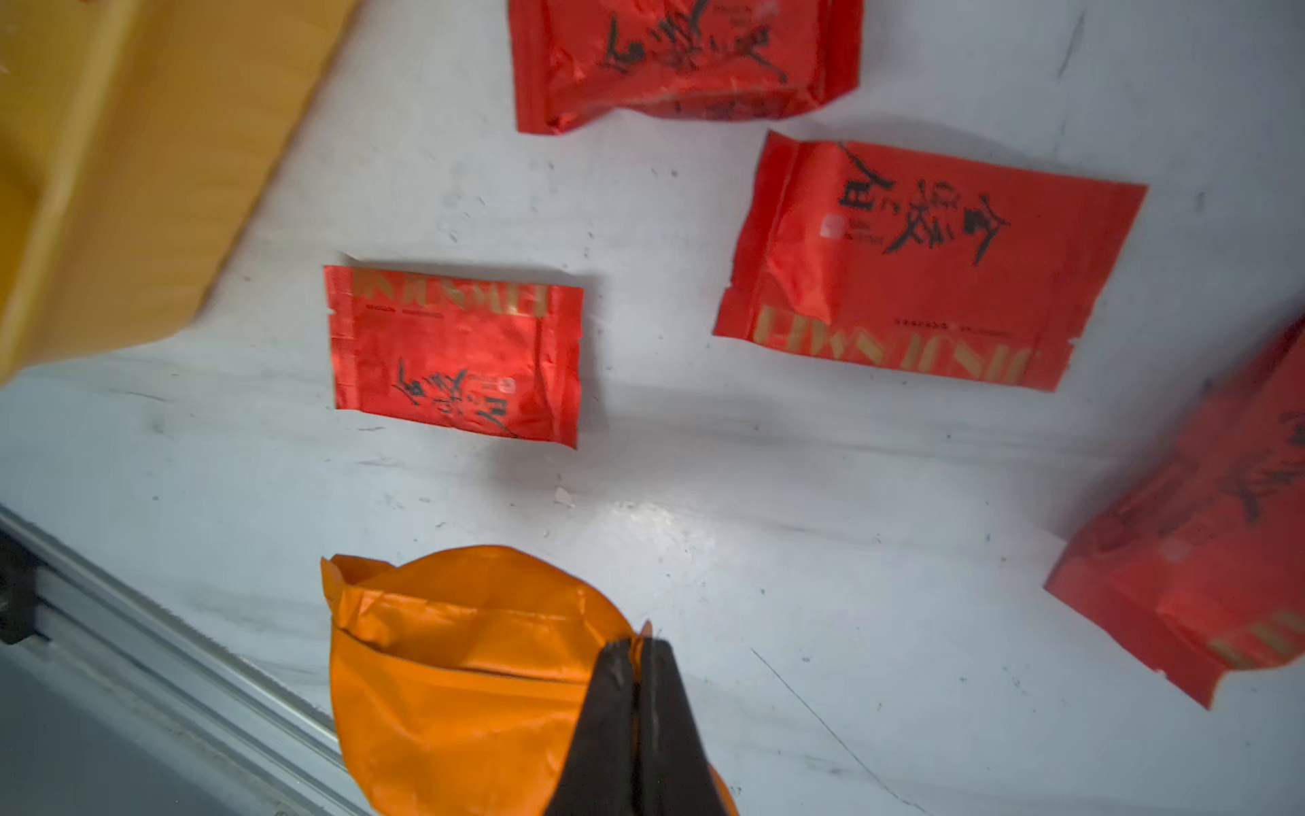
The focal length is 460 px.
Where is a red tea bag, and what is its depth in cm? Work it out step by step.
Pixel: (450, 352)
Edge pixels: (444, 425), (457, 279)
Size in the image = sqrt((457 - 444)**2 + (425 - 279)**2) = 147 px
True size ~ 5.3 cm
Distance = focal length * true size / size in the image = 460 * 5.3 / 147 = 16.6 cm
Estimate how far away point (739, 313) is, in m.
0.142
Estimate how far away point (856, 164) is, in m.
0.124
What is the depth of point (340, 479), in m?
0.210
